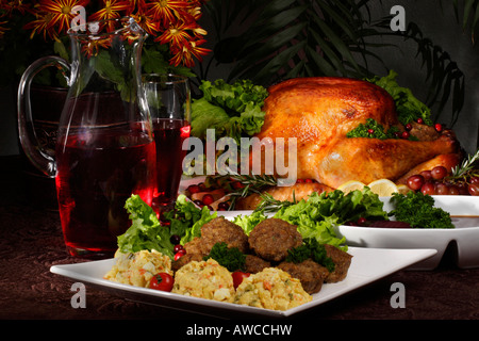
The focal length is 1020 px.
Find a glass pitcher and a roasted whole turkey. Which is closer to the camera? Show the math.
Glass pitcher: at (97, 134), depth ≈ 104.7 cm
Roasted whole turkey: at (342, 115), depth ≈ 151.4 cm
Comparison: 104.7 < 151.4
Closer to the camera: glass pitcher
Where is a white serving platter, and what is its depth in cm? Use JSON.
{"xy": [328, 292], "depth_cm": 95.5}
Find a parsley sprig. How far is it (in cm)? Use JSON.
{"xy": [419, 211], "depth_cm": 108.4}
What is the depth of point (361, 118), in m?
1.510
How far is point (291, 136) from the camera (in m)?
1.524
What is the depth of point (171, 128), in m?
1.185
